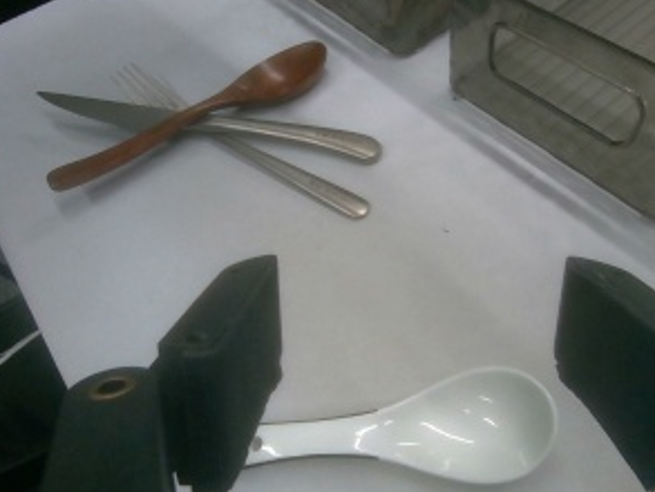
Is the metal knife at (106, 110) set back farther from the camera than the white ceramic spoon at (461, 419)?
Yes.
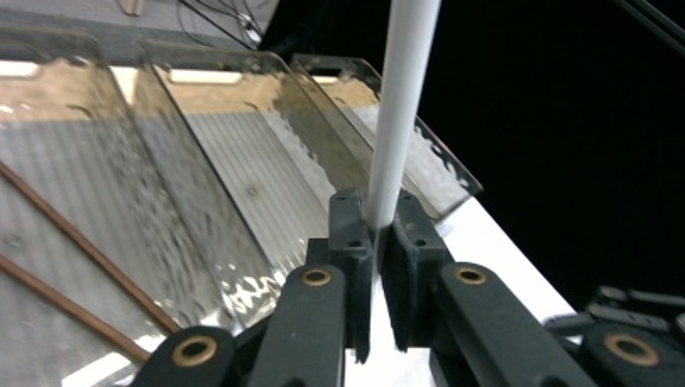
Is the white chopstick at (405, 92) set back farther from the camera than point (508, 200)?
No.
